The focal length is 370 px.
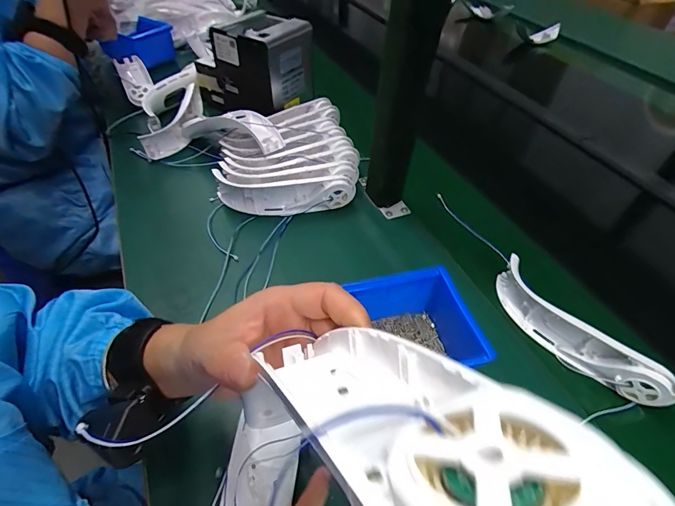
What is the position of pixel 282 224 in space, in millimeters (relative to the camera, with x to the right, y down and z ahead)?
(-76, -38, 508)

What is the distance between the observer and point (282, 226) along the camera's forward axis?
508mm

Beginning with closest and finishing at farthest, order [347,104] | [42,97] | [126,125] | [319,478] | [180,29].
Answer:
1. [319,478]
2. [42,97]
3. [126,125]
4. [180,29]
5. [347,104]

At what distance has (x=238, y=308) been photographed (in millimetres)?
205

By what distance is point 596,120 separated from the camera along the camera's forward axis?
1.486m

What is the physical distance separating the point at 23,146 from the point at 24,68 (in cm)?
10.7

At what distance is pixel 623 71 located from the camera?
134.3 centimetres

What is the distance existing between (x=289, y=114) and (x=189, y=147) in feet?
0.581

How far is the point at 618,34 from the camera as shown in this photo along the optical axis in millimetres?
1368

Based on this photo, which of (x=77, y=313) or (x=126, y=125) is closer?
(x=77, y=313)

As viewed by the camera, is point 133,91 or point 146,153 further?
point 133,91

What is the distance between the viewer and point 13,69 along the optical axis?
49.5cm

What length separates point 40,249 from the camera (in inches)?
28.73

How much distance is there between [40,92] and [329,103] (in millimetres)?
426

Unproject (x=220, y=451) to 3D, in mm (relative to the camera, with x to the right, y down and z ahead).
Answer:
(-103, 174, 316)

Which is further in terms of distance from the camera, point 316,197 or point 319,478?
point 316,197

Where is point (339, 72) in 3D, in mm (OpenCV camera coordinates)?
(2, -537, 1122)

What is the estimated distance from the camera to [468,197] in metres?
0.616

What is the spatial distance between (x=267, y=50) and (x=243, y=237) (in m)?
0.310

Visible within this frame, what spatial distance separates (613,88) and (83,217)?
173.3 centimetres

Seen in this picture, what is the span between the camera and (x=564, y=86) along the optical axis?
1437mm

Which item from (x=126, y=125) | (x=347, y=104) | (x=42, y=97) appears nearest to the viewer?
(x=42, y=97)

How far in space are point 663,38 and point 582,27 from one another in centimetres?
26.2
